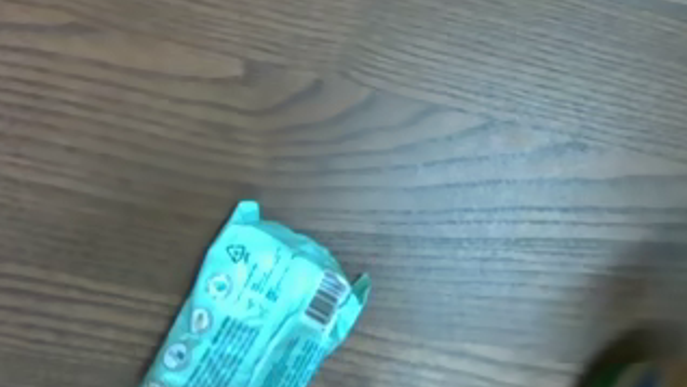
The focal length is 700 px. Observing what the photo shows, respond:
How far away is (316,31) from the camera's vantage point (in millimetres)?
371

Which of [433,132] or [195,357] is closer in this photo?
[195,357]

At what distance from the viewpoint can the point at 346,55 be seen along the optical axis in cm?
37.0

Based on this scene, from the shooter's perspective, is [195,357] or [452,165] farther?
[452,165]

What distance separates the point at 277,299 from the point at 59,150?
12.9 cm

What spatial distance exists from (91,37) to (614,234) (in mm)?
288

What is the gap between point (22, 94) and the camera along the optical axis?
1.200 ft

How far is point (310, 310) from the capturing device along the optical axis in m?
0.341

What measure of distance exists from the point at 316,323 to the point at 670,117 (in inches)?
8.80

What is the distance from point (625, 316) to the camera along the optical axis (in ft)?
1.195

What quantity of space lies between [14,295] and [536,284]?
0.259 meters

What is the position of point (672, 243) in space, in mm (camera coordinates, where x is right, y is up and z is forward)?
(183, -28, 367)

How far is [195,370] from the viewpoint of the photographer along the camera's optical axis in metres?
0.332

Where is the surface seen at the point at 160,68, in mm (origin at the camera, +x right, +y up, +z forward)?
(-89, 63, 368)

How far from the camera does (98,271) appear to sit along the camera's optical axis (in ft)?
1.184

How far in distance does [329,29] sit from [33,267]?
0.186 metres

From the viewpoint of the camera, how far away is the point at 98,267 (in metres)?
0.361

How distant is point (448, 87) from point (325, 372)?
0.528 feet

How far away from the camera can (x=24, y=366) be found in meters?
0.358

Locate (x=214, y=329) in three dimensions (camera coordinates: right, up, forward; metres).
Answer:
(-0.058, -0.063, 0.337)

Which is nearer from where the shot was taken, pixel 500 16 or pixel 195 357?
pixel 195 357
